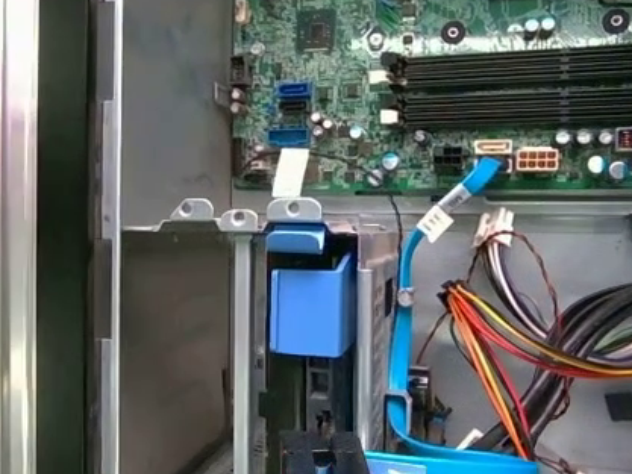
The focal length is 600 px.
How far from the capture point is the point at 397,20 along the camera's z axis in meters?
0.312

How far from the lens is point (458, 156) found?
0.972ft

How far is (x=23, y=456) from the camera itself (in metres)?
0.395

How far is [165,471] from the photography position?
0.845 feet

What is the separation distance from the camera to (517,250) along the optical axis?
30.9 centimetres

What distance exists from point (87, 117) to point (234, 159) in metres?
0.153

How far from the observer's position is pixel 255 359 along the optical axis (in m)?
0.193

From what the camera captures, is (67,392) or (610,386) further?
(610,386)

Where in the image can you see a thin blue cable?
(400,353)

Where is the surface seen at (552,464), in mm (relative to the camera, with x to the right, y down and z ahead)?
(119, 115, 310)

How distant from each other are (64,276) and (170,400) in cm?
10.6

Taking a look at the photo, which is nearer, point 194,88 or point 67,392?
point 67,392

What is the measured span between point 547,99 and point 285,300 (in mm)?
182

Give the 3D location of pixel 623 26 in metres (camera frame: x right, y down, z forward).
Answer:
(0.145, -0.099, 0.287)

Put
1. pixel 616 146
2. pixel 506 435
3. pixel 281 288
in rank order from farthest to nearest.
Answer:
pixel 616 146 > pixel 506 435 > pixel 281 288

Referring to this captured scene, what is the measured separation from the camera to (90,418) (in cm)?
18.6

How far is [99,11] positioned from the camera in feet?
0.607

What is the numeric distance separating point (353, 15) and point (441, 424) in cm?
22.1
